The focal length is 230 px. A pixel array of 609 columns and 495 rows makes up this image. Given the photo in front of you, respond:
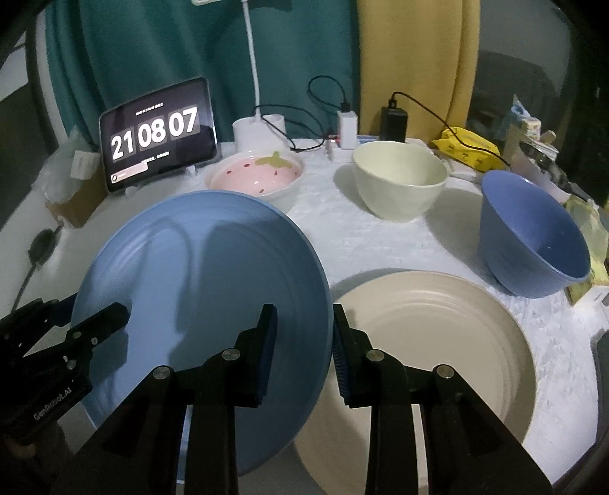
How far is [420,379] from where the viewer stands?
0.07 meters

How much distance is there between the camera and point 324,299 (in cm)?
11.0

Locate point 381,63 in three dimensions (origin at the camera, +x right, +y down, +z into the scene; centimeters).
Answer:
(13.0, -30.5, 27.9)

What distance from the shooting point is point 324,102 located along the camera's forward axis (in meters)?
0.37

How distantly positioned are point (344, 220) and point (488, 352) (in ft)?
0.70

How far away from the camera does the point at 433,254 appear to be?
0.23 metres

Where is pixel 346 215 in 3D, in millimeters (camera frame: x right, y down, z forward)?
(54, -40, 278)

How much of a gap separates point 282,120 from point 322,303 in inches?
13.70

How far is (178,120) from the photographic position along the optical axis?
13.31 inches

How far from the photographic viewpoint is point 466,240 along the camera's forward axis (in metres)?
0.24

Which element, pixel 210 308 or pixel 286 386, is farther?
pixel 210 308

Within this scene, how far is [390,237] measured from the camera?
0.822 feet

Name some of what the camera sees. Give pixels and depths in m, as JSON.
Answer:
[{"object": "white tablecloth", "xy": [385, 244], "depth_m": 0.243}]

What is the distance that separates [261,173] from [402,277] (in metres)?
0.23

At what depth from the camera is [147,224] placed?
0.526ft

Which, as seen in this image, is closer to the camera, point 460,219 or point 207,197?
point 207,197

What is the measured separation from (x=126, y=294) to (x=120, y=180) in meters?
0.34

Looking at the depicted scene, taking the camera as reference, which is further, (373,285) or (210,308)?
(373,285)
